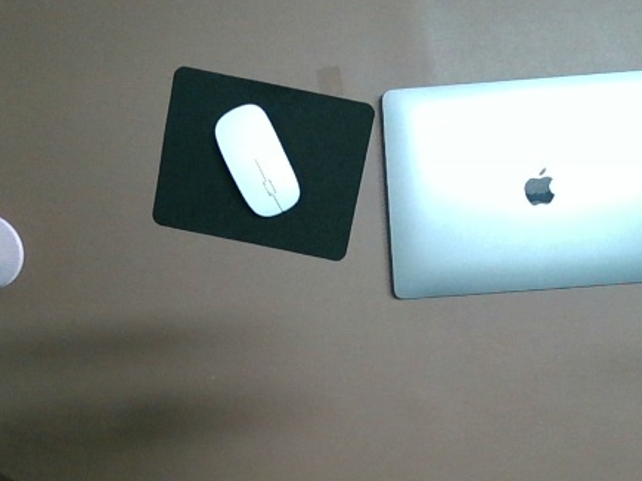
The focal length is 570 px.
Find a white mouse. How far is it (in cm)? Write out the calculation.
Position in the image: (253, 154)
Edges: (231, 110), (282, 211)
Apparent span = sqrt((282 - 231)^2 + (211 - 110)^2) = 113 px
Real span ≈ 11.1 cm
Distance = focal length * real span / apparent span = 570 * 11.1 / 113 = 56.0 cm
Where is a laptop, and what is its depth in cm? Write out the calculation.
Position in the image: (529, 183)
Edges: (533, 80), (548, 288)
Apparent span = sqrt((548 - 533)^2 + (288 - 80)^2) = 209 px
Real span ≈ 21.0 cm
Distance = focal length * real span / apparent span = 570 * 21.0 / 209 = 57.3 cm
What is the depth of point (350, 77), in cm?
57.1
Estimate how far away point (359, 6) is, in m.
0.560
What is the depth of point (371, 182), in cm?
58.7
